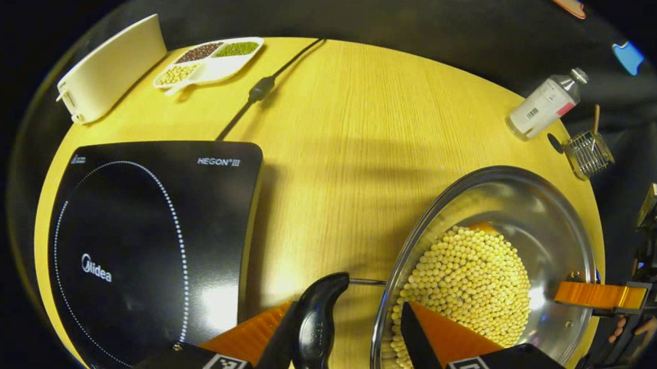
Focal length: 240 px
How much deeper does the wooden table seen at (353, 134) sit in the image than point (298, 282)?
Answer:
About 0.069 meters.
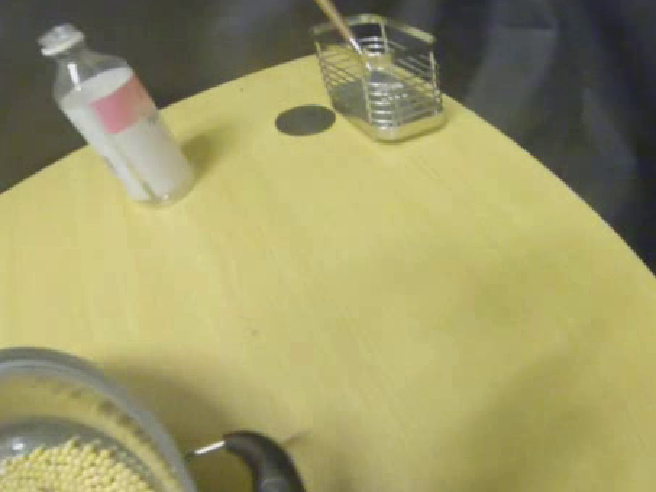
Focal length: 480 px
How much deeper does point (31, 141) sit in the image than point (73, 83)?
Answer:
About 0.164 meters.
